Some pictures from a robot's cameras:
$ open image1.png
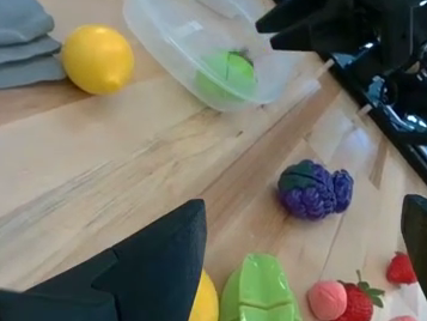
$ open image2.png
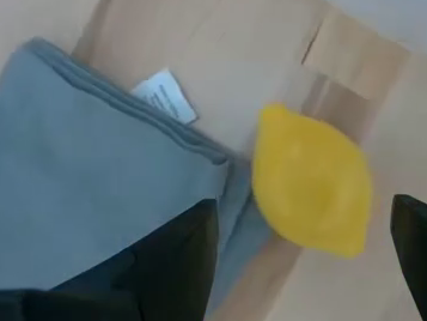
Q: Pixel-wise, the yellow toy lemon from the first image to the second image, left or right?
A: Right.
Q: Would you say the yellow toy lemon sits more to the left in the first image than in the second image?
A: Yes.
